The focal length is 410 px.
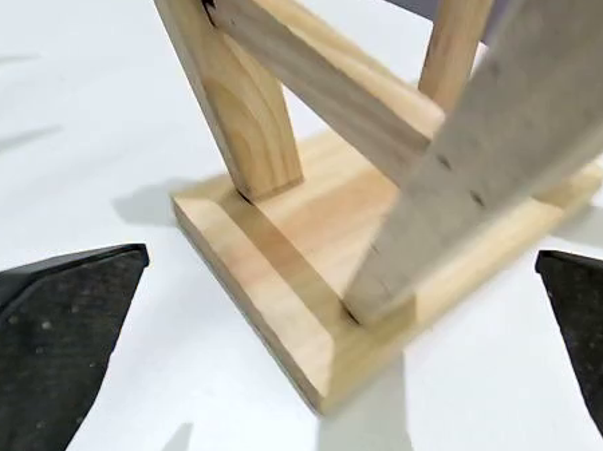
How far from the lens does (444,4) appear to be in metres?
0.208

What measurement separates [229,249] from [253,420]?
79 mm

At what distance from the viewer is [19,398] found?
0.068 meters

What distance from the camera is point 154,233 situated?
22.8cm

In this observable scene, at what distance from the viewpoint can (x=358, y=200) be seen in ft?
0.761

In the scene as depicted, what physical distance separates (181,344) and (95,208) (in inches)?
3.88

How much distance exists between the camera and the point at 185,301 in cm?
20.3

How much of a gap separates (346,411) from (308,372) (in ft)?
0.081

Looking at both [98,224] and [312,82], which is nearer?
[312,82]

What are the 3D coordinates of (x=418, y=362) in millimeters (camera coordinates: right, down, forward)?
(56, 65, 187)

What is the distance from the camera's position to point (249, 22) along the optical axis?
12.7 centimetres

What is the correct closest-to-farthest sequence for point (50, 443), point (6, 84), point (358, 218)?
point (50, 443), point (358, 218), point (6, 84)

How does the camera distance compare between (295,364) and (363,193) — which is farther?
(363,193)

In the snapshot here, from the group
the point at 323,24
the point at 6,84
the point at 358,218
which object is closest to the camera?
the point at 323,24

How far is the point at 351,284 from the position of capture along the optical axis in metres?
0.170

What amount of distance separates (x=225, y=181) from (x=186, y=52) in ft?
0.277

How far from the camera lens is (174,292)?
0.676ft

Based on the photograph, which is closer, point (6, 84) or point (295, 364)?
point (295, 364)

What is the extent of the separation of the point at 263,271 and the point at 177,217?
0.218ft

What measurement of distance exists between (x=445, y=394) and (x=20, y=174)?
258 millimetres

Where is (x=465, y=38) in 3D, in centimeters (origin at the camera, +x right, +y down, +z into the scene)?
(9.0, -10.2, 21.4)

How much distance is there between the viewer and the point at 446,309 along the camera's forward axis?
19.9 centimetres

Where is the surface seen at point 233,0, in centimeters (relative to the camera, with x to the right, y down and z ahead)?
(-2.0, -6.9, 12.8)
